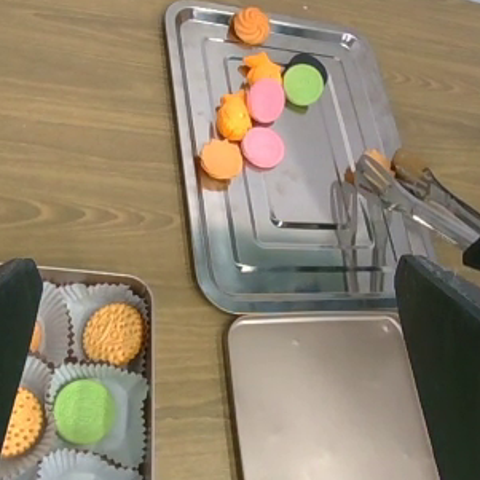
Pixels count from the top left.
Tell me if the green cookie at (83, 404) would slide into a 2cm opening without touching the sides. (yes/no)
no
